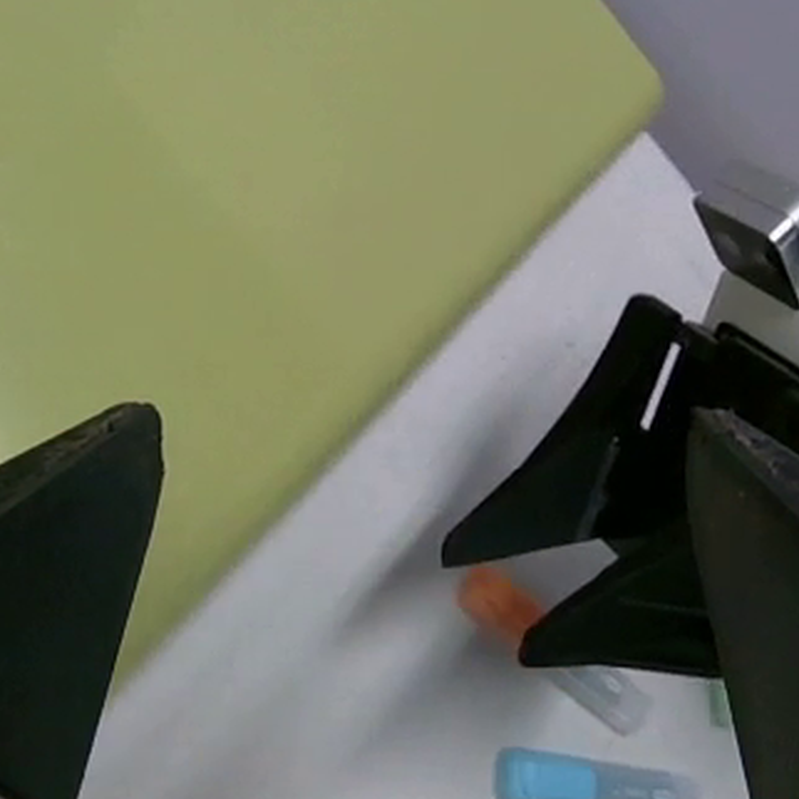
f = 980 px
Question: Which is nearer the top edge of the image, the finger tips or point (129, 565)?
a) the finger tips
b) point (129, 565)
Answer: a)

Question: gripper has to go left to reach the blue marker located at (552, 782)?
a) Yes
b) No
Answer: b)

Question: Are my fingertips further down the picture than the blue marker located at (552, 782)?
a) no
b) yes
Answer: a)

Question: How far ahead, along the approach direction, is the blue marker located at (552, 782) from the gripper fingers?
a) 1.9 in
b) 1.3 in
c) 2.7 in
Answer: b)

